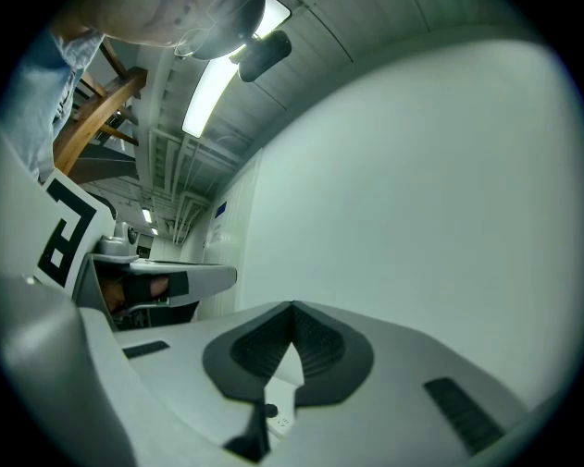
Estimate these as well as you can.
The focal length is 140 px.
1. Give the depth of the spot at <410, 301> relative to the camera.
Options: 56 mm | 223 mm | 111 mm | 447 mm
223 mm
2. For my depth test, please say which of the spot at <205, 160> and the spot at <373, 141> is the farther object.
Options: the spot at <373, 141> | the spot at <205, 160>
the spot at <205, 160>
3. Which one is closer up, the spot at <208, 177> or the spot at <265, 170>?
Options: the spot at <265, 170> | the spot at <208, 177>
the spot at <265, 170>
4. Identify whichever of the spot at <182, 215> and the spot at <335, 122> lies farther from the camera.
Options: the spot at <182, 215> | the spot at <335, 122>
the spot at <182, 215>
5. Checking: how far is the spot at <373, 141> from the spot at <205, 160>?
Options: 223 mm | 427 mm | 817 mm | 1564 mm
1564 mm
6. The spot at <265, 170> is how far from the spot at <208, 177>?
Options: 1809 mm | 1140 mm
1140 mm
